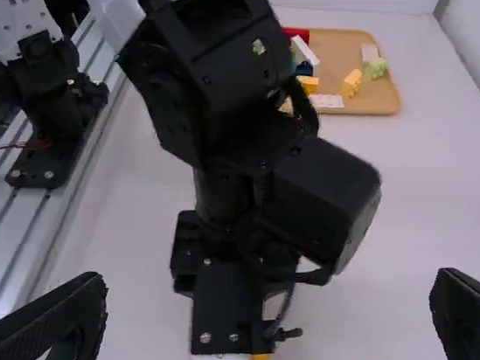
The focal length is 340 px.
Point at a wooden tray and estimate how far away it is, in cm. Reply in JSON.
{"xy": [336, 48], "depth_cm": 71.8}
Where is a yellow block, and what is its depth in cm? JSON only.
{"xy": [351, 83], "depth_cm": 60.0}
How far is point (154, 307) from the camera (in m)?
0.377
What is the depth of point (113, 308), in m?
0.373
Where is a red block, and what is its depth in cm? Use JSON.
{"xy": [295, 31], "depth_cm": 70.0}
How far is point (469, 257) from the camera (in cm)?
43.4
